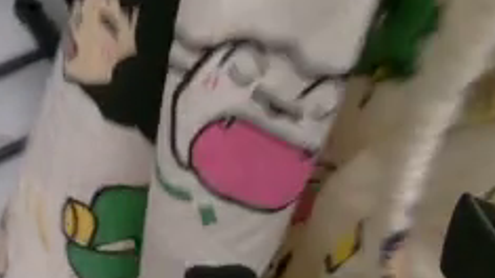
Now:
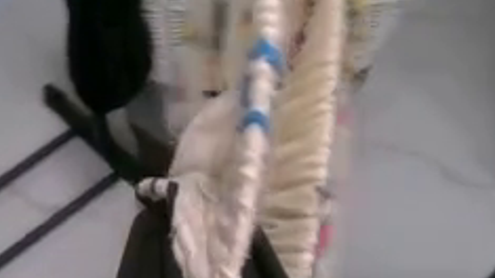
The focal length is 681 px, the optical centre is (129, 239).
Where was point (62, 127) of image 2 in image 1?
[31, 44]
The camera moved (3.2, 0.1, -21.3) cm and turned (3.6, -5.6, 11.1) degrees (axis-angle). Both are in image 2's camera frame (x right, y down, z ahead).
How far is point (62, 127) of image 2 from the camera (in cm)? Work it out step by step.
In image 1: (31, 44)
Lens distortion: small
Corrected for the turn = (31, 44) rotated by (-3.6, 5.6, -11.1) degrees = (68, 107)
Disparity in y = 107 - 127 = -20 px
Pixels from centre = 107 - 239 = -132 px
Depth = (focal length * move down - pixels from centre * move ahead) / disparity = (681 * 0.1 - (-132) * (-21.3)) / (-20) = (68.1 - 2811.6) / (-20) = -2743.5 / (-20) = 137.2 cm
